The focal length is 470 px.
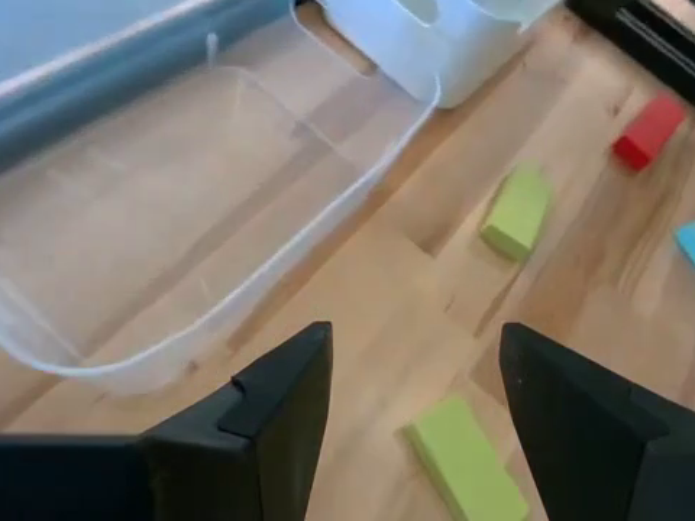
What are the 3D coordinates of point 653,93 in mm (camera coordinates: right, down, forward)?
(274, -150, 399)

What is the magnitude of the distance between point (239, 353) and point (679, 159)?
1.235 ft

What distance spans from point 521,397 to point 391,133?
0.762ft

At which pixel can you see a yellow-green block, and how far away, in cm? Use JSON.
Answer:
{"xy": [459, 456], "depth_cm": 20.5}

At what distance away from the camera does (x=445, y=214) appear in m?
0.279

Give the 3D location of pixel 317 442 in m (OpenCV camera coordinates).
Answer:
(-0.005, 0.034, 0.088)

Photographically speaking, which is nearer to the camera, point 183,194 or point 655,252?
point 183,194

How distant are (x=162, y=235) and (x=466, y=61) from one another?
0.199m

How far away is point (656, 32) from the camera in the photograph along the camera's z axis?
420 mm

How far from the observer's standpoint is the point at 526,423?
0.090 meters

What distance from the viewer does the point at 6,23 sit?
0.849 feet

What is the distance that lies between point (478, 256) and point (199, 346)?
0.159m

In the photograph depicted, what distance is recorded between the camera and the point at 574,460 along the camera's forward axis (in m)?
0.074

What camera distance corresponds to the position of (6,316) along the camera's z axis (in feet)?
0.652

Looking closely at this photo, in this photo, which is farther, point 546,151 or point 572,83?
point 572,83

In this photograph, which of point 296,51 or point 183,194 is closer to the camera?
point 183,194

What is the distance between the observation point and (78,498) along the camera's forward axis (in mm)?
37

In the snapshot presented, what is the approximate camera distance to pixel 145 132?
0.254 m
